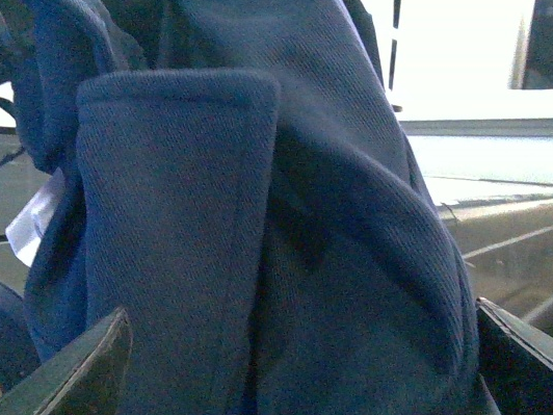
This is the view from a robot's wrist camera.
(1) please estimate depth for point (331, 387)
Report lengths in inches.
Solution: 4.0
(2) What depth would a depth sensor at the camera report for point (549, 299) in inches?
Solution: 18.0
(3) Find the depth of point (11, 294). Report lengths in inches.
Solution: 21.3
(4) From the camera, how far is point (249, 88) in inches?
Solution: 4.0
